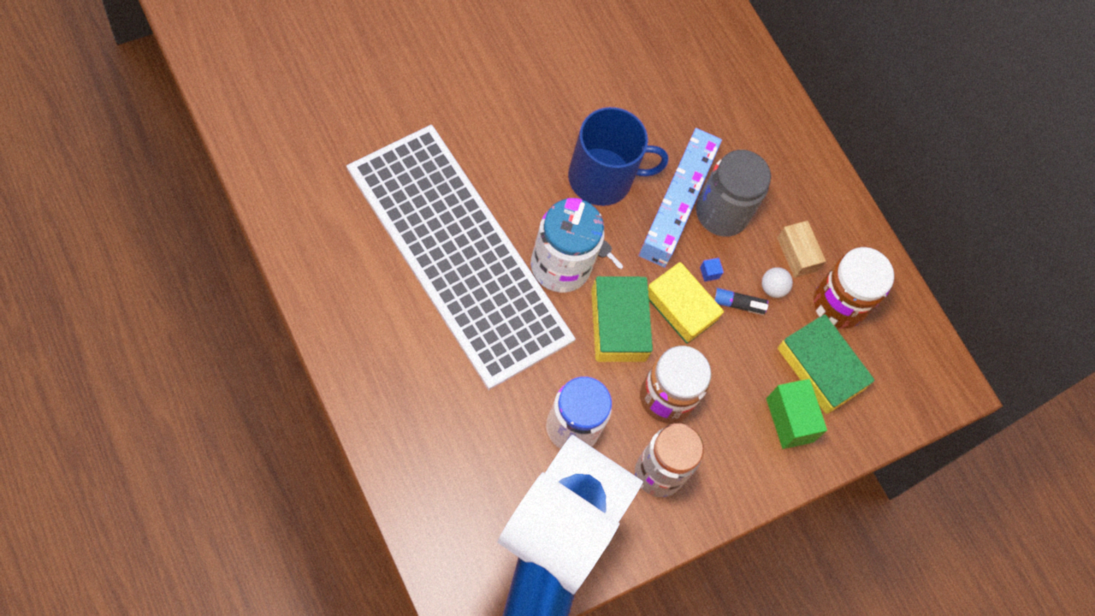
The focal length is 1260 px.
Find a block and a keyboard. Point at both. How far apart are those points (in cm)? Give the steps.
Block: pixel (796, 413), depth ≈ 157.2 cm
Keyboard: pixel (460, 257), depth ≈ 163.6 cm
Offset in the image plane ≈ 46.5 cm
Depth offset = 163.6 - 157.2 = 6.4 cm
Distance = √(offset in the image plane² + depth offset²) = √(46.5² + 6.4²) = 46.9 cm
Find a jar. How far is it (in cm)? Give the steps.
Location: (567, 245)
Edge pixels: (537, 235), (597, 255)
Span in the image = √((597 - 537)² + (255 - 235)²) = 63 px
Real span ≈ 7.7 cm
Depth = focal length · real span / span in the image = 1260 · 7.7 / 63 = 154.0 cm
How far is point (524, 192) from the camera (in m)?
1.703
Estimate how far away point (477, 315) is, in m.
1.609
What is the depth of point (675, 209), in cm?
167.1
